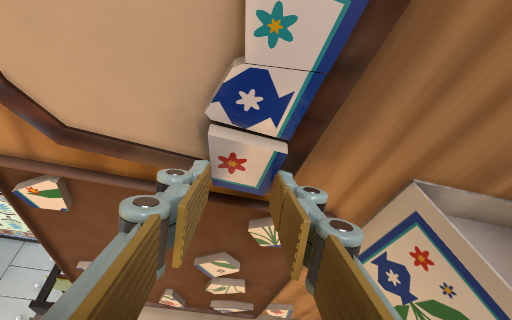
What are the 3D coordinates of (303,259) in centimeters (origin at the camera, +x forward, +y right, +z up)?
(14.8, 2.5, -5.2)

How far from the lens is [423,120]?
8.43 inches

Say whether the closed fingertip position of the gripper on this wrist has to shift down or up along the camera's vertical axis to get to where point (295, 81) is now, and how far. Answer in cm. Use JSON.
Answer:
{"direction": "up", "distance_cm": 7.2}

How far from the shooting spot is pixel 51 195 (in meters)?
0.29

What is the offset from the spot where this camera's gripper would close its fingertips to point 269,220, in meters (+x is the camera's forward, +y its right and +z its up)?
(0.118, 0.026, -0.042)

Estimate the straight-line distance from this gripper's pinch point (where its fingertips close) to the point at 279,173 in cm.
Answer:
3.5

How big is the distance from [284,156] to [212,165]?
54 millimetres

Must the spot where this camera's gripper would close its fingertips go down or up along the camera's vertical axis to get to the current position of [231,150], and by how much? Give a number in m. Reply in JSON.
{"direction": "up", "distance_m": 0.032}

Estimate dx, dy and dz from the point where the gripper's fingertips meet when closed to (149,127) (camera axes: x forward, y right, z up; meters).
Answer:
(0.018, -0.071, 0.050)

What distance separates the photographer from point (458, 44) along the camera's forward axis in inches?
6.73

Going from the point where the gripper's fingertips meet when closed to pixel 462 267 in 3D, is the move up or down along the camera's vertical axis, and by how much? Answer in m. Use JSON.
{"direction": "down", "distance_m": 0.064}

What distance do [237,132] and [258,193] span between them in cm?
6.1

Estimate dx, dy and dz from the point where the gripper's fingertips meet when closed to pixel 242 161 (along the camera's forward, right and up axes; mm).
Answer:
(8, 1, 24)

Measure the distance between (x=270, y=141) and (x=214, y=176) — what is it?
5.3cm

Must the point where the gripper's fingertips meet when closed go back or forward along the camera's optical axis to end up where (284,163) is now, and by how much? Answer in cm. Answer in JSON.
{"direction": "forward", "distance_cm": 3.4}

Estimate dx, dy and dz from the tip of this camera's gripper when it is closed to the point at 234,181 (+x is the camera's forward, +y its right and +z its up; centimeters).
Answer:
(2.5, -0.7, 0.8)

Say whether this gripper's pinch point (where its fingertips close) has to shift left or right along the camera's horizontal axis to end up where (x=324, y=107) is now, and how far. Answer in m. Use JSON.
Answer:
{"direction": "right", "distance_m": 0.056}

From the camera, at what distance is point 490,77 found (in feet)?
0.61

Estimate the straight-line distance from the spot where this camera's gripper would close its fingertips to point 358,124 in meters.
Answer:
0.11

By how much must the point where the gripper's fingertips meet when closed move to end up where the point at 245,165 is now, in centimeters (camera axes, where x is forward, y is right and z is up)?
(1.1, 0.3, 2.1)
